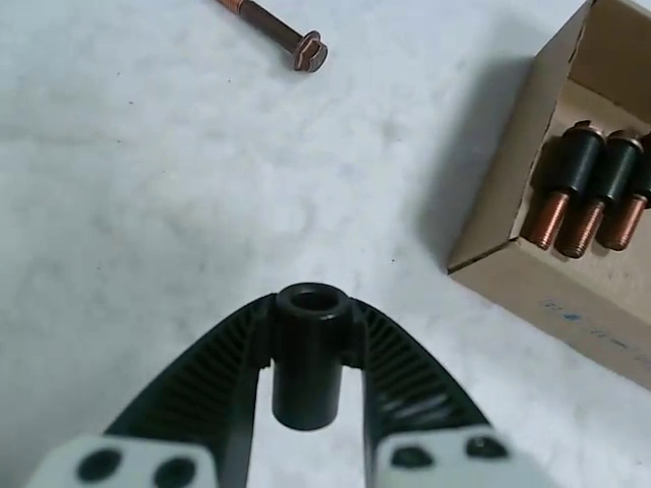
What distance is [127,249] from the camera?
0.183 metres

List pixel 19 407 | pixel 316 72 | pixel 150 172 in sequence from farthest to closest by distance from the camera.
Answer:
pixel 316 72 → pixel 150 172 → pixel 19 407

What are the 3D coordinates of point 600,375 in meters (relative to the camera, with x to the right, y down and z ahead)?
(0.115, 0.057, 0.201)

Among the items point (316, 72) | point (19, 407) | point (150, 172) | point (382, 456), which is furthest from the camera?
point (316, 72)

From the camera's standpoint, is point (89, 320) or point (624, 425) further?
point (624, 425)

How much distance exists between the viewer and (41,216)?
181 mm

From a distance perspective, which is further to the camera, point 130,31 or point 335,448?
point 130,31

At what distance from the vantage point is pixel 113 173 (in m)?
0.191

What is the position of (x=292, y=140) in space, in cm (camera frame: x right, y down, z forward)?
(-2.0, -4.7, 20.9)

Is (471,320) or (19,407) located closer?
(19,407)

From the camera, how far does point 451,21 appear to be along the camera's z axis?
0.246 m

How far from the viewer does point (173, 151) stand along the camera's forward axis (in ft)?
0.649

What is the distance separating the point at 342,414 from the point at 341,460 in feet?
0.053

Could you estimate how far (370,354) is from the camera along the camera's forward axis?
0.106m

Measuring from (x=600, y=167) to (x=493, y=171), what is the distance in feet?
0.166

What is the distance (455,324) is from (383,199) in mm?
63

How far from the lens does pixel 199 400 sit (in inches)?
3.55

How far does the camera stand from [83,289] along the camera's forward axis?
176mm

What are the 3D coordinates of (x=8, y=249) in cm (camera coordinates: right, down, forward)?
(-12.5, 0.2, 17.5)

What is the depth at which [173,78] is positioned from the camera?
0.683 feet

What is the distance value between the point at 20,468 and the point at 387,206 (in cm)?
16.9

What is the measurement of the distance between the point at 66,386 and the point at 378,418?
132 mm

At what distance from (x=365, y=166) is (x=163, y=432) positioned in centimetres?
15.4
